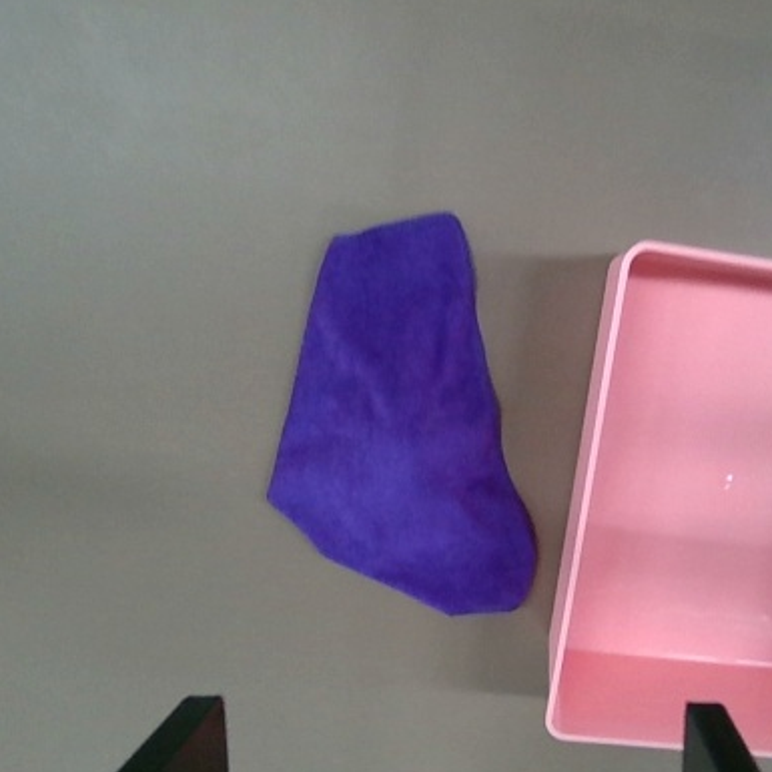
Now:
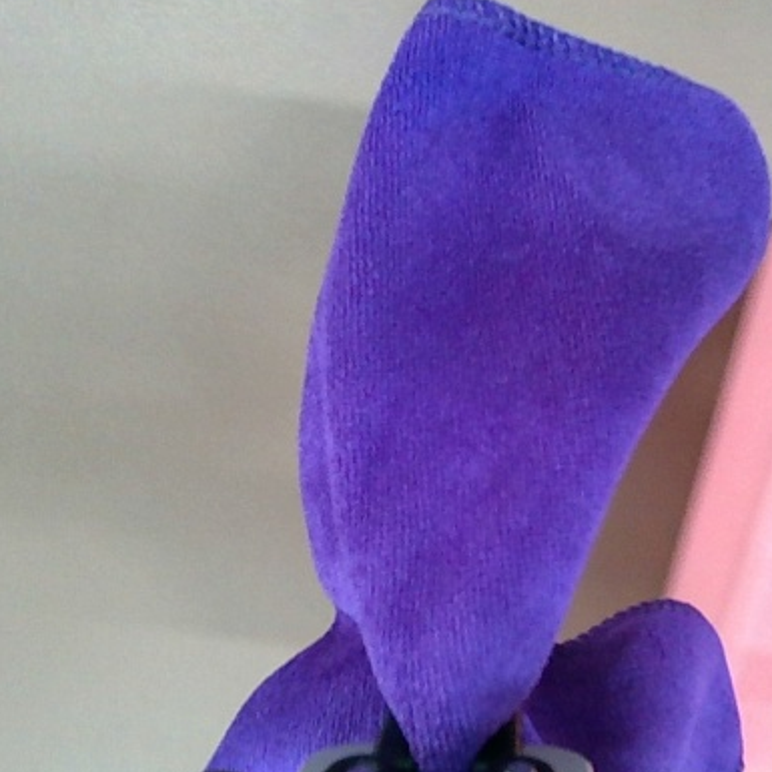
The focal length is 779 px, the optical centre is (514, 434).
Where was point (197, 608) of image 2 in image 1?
[271, 527]
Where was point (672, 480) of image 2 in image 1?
[567, 420]
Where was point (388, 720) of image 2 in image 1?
on the gripper
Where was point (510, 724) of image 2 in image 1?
on the gripper
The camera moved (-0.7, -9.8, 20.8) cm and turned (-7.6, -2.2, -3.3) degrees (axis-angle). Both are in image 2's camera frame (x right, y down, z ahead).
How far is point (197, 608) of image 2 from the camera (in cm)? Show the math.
Match in image 1: (271, 527)
Lens distortion: small
Corrected for the turn = (271, 527) rotated by (7.6, 2.2, 3.3) degrees = (303, 410)
Parallax in y = 410 − 608 = -198 px
Pixels from centre = 410 − 434 = -24 px
Depth = (focal length × move down − pixels from centre × move ahead) ÷ parallax = (779 × (-9.8) − (-24) × 20.8) ÷ (-198) = (-7634.2 − (-499.2)) ÷ (-198) = -7135 ÷ (-198) = 36.0 cm
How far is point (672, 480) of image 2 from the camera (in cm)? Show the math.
Match in image 1: (567, 420)
Lens distortion: small
Corrected for the turn = (567, 420) rotated by (7.6, 2.2, 3.3) degrees = (602, 320)
Parallax in y = 320 − 480 = -160 px
Pixels from centre = 320 − 434 = -114 px
Depth = (focal length × move down − pixels from centre × move ahead) ÷ parallax = (779 × (-9.8) − (-114) × 20.8) ÷ (-160) = (-7634.2 − (-2371.2)) ÷ (-160) = -5263 ÷ (-160) = 32.9 cm
